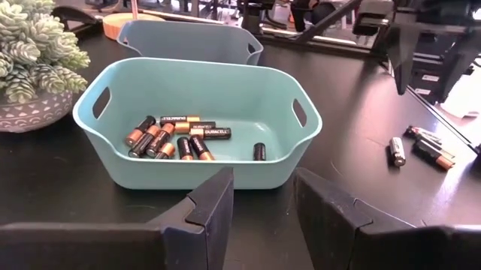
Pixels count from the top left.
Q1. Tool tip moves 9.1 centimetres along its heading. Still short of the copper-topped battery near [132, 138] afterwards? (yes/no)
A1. yes

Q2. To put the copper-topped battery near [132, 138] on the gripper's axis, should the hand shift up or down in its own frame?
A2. down

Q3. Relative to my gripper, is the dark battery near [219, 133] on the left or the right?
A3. left

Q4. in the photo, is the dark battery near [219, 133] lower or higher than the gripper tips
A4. higher

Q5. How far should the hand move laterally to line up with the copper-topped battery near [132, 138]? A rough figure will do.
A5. left by 14 centimetres

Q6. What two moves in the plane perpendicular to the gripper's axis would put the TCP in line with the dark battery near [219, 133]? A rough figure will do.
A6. left by 4 centimetres; down by 5 centimetres

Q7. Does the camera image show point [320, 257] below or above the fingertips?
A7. below

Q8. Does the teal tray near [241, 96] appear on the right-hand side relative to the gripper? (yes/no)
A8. no

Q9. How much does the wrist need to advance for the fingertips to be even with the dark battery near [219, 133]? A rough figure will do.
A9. 21 centimetres

